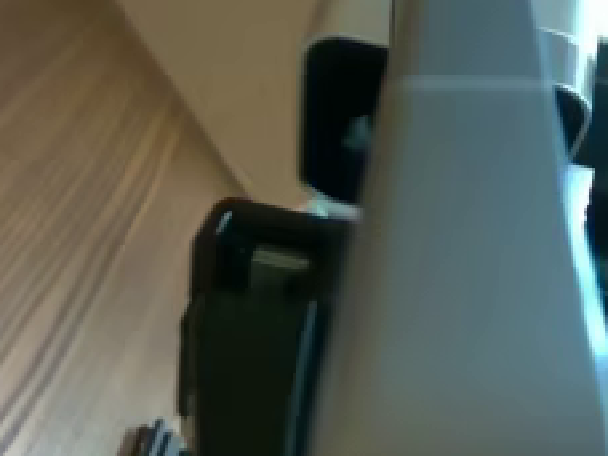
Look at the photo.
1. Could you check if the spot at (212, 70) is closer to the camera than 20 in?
nope
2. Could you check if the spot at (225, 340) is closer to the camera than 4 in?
nope
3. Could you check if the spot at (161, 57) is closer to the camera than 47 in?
yep
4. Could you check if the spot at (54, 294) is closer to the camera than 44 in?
yep
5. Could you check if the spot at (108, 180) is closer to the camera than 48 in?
yep
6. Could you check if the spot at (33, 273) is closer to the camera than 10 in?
nope
